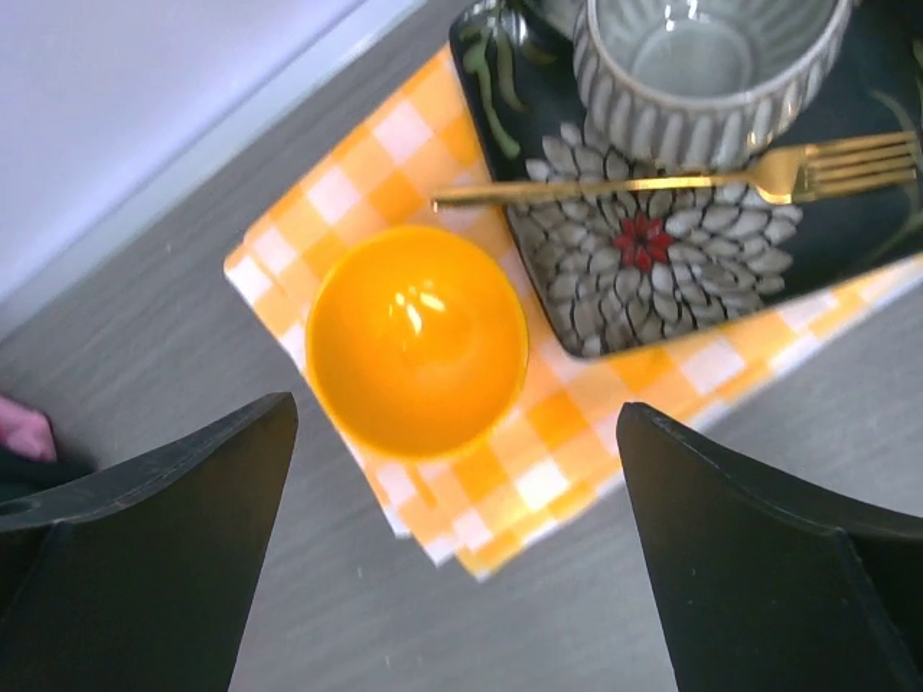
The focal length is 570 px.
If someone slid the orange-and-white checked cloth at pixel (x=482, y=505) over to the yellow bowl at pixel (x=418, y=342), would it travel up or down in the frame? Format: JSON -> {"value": "up"}
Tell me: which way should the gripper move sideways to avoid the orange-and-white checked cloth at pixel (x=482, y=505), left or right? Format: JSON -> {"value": "left"}
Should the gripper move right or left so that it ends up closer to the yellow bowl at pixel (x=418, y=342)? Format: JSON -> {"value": "left"}
